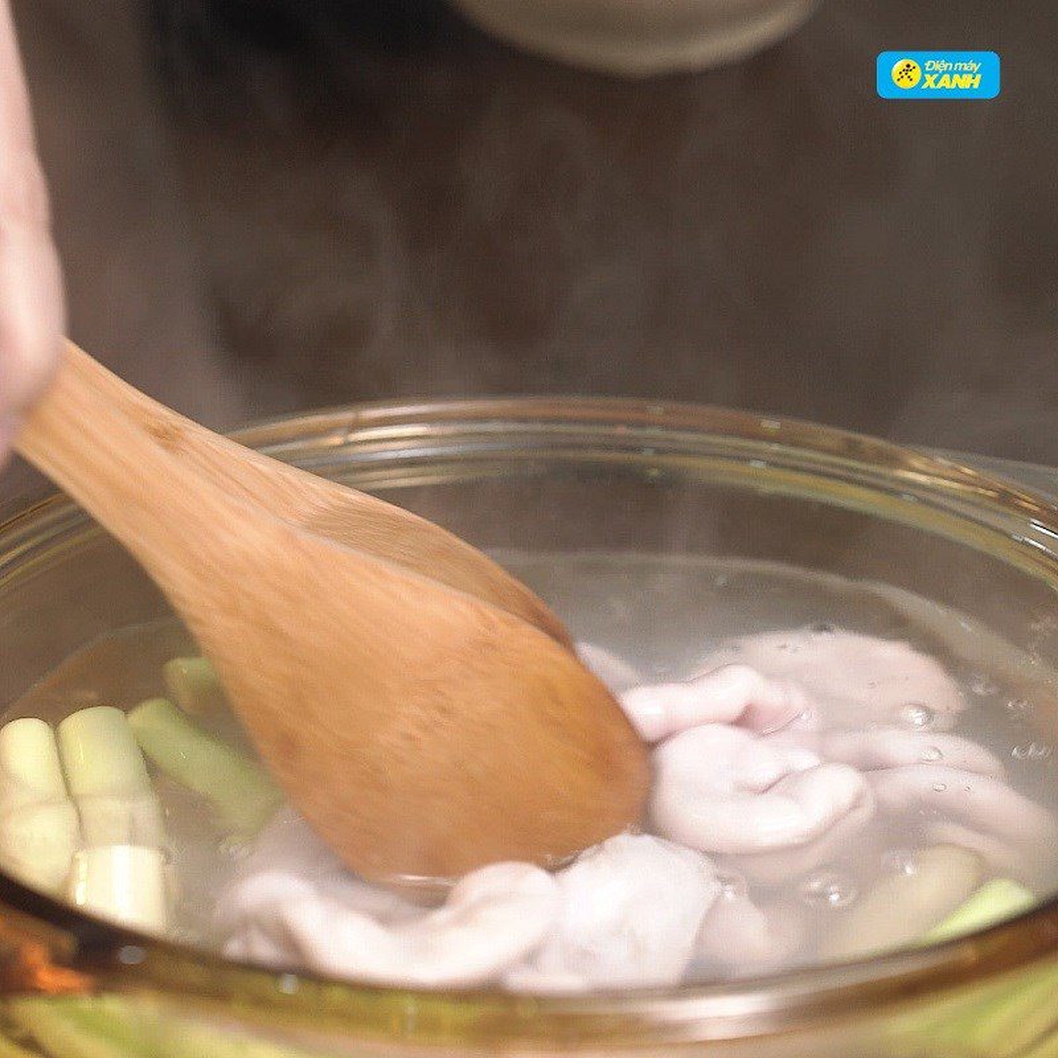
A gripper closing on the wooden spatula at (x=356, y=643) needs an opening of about 5.7 centimeters.
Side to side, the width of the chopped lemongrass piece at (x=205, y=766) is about 1.2 centimeters.
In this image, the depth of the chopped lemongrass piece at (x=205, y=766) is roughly 43.5 centimeters.
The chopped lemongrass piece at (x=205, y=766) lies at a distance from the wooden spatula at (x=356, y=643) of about 5.5 centimeters.
